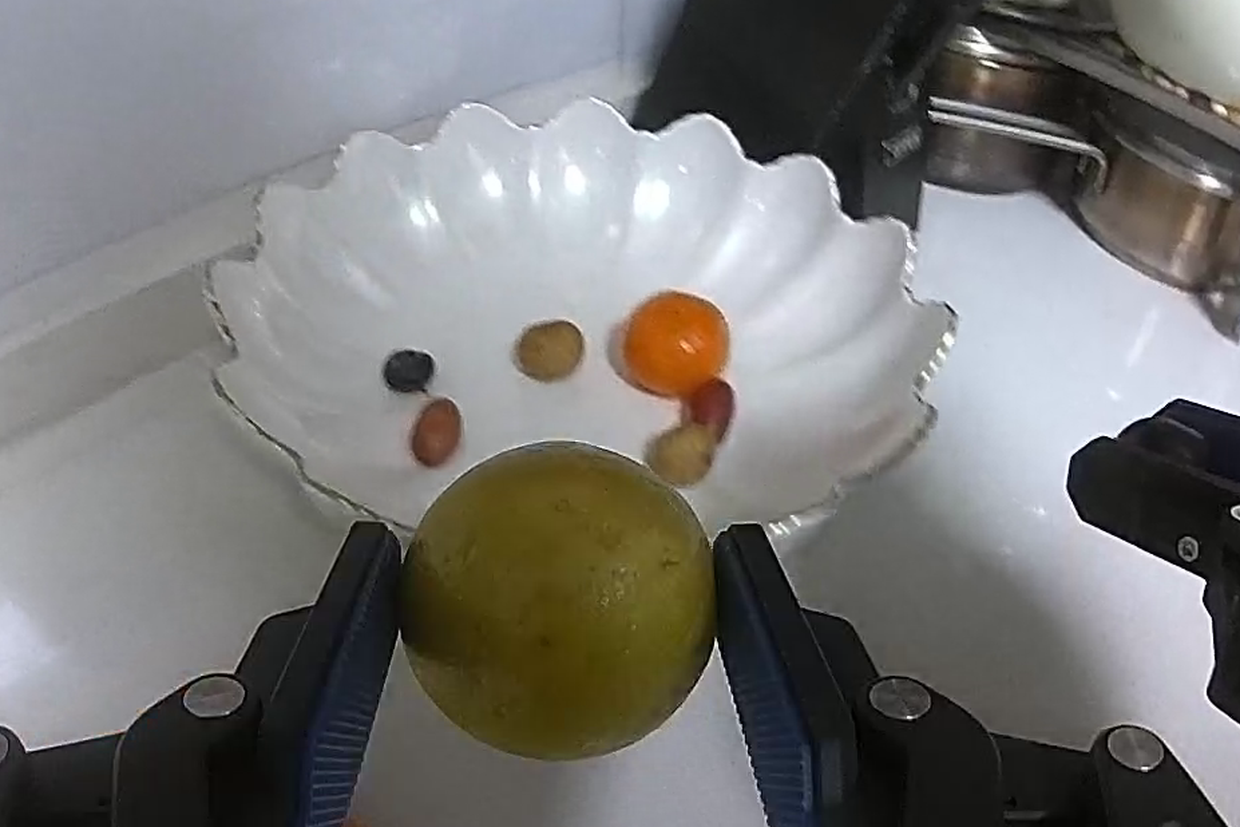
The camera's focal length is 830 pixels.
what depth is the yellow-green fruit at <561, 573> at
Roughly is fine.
10 cm
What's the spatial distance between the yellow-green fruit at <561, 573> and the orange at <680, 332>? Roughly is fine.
23 cm
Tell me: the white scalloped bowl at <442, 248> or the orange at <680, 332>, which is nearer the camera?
the orange
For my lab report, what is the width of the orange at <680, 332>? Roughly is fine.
4 cm
